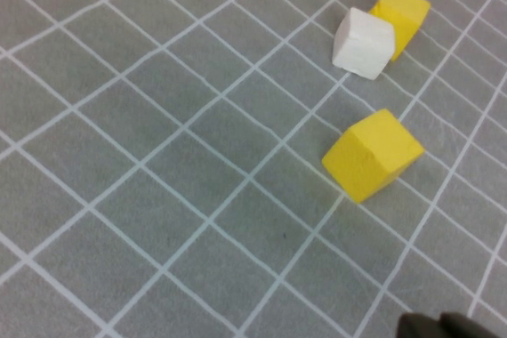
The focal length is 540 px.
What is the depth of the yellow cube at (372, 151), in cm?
30.8
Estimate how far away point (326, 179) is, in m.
0.33
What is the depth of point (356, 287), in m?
0.30
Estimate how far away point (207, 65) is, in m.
0.35
